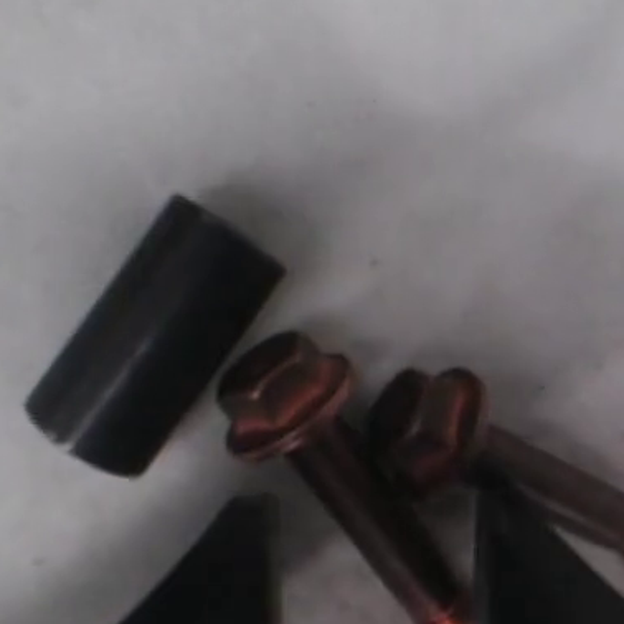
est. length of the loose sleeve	33 millimetres
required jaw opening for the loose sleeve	17 millimetres
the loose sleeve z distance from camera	100 millimetres
